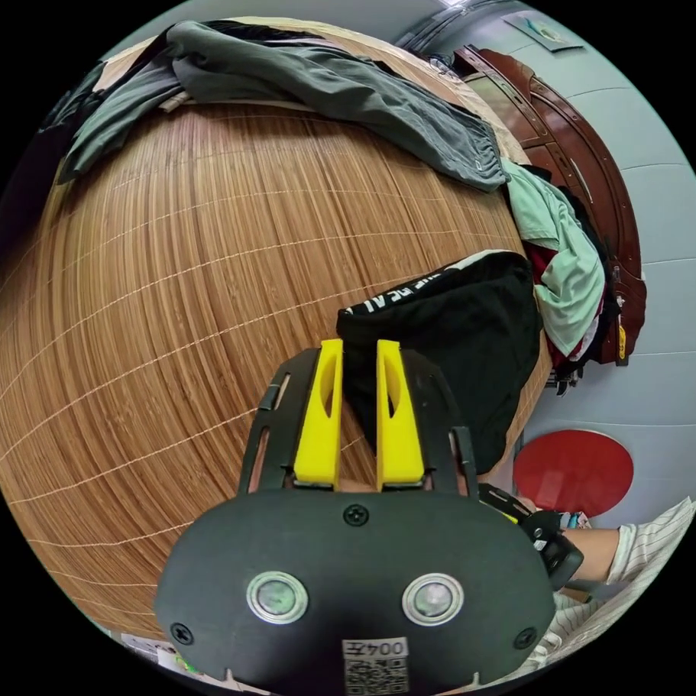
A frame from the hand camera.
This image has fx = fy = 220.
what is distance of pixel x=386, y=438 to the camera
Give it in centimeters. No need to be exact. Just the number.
7

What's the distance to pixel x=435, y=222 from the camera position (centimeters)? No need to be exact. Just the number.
28

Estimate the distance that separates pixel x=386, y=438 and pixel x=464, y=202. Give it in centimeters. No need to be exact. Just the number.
46

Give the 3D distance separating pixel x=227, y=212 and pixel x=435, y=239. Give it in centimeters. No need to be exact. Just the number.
26

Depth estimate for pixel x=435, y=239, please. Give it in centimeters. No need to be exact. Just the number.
27

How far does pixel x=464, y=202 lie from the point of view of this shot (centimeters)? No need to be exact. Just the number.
33

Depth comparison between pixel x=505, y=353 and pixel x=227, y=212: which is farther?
pixel x=505, y=353

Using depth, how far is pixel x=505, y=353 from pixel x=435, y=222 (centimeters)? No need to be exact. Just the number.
24

